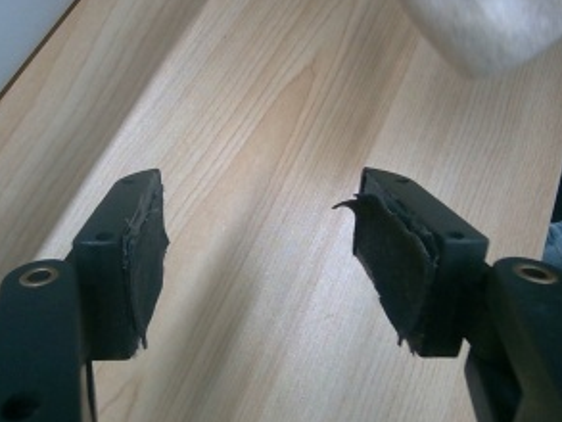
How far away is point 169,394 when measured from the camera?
13.4 centimetres

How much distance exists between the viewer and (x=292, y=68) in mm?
181

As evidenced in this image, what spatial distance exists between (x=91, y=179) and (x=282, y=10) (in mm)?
114

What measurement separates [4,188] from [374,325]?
14.3cm

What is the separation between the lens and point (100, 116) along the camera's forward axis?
153 mm

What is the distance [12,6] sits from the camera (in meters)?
0.139

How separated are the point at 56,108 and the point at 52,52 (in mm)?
25

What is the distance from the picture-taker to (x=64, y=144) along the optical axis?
0.147 m

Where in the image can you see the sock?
[499,16]

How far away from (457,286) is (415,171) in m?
0.122

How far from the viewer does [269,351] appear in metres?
0.147

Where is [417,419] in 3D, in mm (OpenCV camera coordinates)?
(48, 74, 154)

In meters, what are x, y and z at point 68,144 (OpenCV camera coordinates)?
(-0.080, -0.025, 0.147)

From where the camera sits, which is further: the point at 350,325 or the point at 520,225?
the point at 520,225

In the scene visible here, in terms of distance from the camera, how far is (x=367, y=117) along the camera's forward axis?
184 mm

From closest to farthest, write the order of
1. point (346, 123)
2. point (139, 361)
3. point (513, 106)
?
point (139, 361) → point (346, 123) → point (513, 106)

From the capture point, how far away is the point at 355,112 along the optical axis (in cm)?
18.3

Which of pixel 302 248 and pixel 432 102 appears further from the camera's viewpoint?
pixel 432 102
